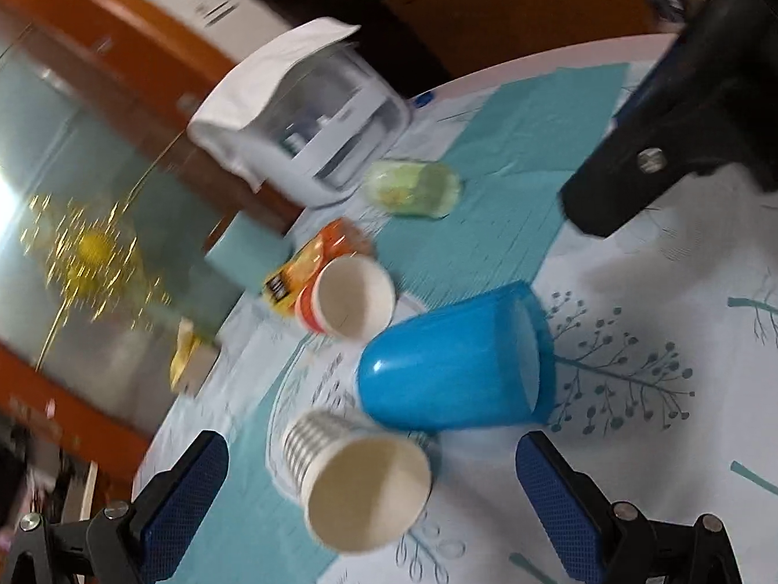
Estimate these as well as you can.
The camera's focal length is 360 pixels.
Measured across, the blue plastic cup near 475,361 comes to 6.2 centimetres.
The z-distance from the camera to the blue plastic cup near 475,361 is 15.0 centimetres.
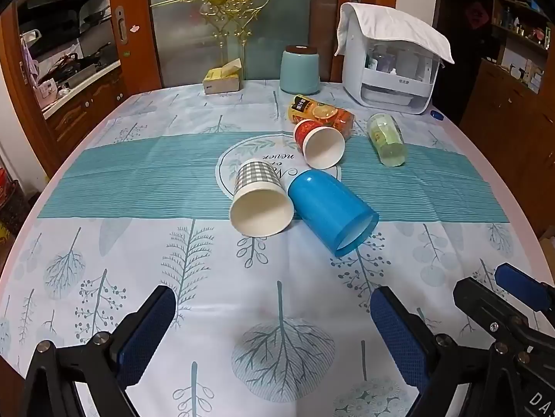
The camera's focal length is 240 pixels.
The z-distance from the camera to the blue plastic cup near 334,213 is 24.6 centimetres.
